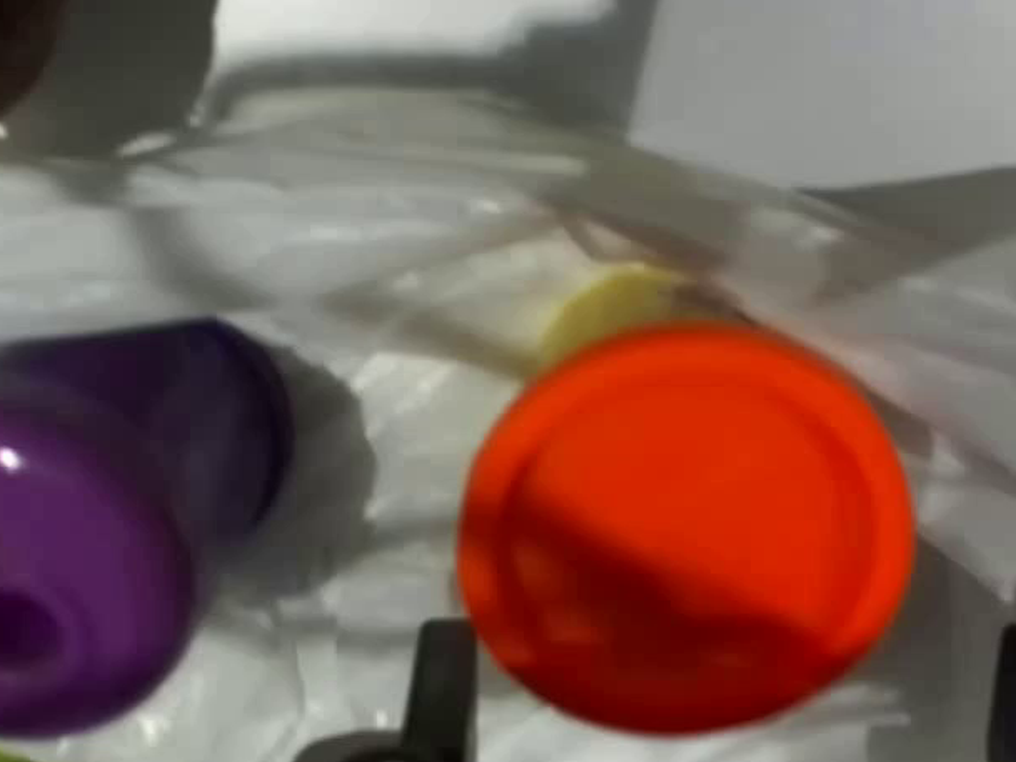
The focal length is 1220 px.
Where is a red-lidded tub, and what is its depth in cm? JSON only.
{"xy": [686, 529], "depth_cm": 13.7}
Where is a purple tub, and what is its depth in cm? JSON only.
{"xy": [2, 564], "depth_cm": 13.9}
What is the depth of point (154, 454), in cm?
14.5
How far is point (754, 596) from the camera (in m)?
0.14
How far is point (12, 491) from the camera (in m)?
0.14
